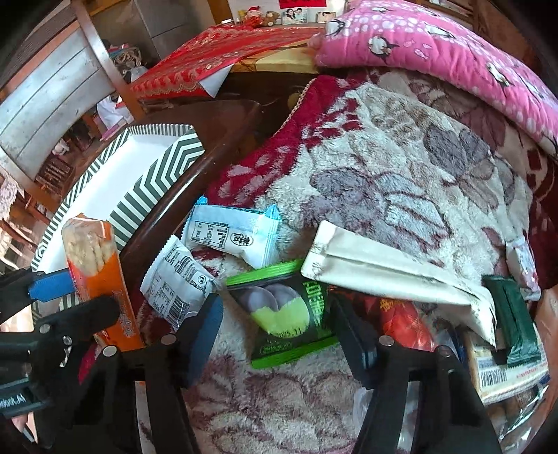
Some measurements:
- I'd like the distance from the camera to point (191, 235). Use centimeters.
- Approx. 16.0 centimeters
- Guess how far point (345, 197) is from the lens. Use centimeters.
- Approx. 16.8 centimeters
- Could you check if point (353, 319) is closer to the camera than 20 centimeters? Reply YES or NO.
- YES
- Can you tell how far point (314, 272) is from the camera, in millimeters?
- Approx. 113 millimeters
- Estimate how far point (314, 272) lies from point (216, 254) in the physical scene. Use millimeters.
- Approx. 94 millimeters
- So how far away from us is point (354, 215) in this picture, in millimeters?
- Approx. 147 millimeters
